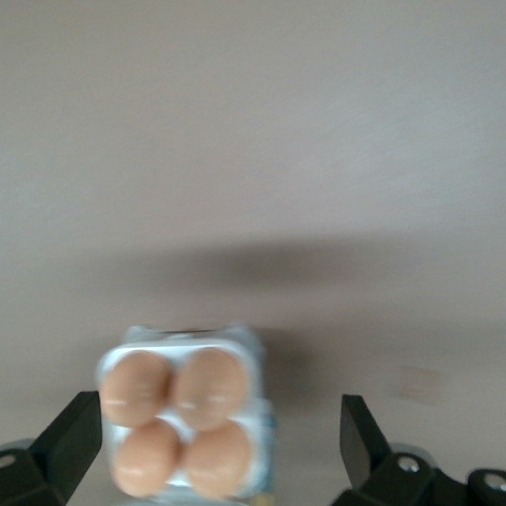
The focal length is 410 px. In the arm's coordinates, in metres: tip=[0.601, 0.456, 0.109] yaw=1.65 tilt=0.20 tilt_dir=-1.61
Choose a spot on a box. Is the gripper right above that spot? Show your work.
Box: pixel (259, 364)
Going straight down, the gripper lands at: (266, 328)
Error right in the picture ≈ -0.005 m
Error up in the picture ≈ -0.025 m
Picture right, in the arm's axes = (cos(yaw), sin(yaw)) = (cos(1.65), sin(1.65)) = (-0.079, 0.997)
Picture up, in the arm's axes = (-sin(yaw), cos(yaw)) = (-0.997, -0.079)
Move = error right · picture right + error up · picture up = -0.005 · (-0.079, 0.997) + (-0.025) · (-0.997, -0.079) = (0.025, -0.003) m
Target = tip + move = (0.601, 0.456) + (0.025, -0.003) = (0.626, 0.453) m
Length of the move = √(0.025² + (-0.003)²) = 0.025 m
Lined up (within 0.02 m)? 0.025 ≥ 0.02, so no
